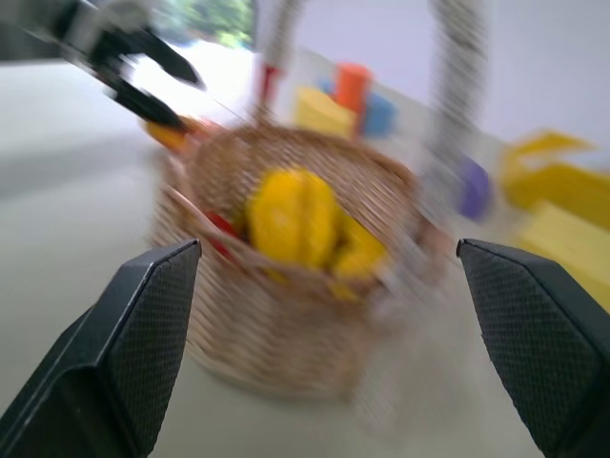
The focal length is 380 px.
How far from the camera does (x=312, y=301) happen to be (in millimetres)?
172

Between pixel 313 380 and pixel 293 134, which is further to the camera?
pixel 293 134

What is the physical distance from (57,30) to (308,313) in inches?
12.09

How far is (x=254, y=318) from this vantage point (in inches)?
7.26

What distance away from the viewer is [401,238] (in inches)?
6.12

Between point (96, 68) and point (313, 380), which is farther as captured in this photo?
point (96, 68)

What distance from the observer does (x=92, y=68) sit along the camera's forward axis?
0.322 metres

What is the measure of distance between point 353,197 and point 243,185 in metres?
0.098

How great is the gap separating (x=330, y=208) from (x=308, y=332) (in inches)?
5.01

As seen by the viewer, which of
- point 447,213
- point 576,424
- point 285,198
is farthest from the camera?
point 285,198

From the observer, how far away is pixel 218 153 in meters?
0.281

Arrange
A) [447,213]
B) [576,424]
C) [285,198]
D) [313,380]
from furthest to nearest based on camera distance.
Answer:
1. [285,198]
2. [313,380]
3. [447,213]
4. [576,424]

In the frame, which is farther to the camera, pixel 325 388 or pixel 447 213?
pixel 325 388

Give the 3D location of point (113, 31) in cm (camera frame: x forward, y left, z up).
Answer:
(31.3, 15.7, 16.4)

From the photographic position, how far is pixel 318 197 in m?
0.287

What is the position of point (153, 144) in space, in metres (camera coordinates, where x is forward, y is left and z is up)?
(0.451, 0.176, 0.100)

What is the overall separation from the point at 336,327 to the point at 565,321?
0.402 ft

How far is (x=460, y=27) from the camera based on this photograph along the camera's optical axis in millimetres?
126

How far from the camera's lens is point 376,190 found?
32.7 cm

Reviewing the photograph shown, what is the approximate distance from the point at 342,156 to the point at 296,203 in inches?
2.87

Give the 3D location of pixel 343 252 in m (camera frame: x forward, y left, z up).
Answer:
(0.283, -0.032, -0.018)

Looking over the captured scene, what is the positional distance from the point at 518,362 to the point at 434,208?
0.080 m

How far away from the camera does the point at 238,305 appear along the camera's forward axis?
184 millimetres
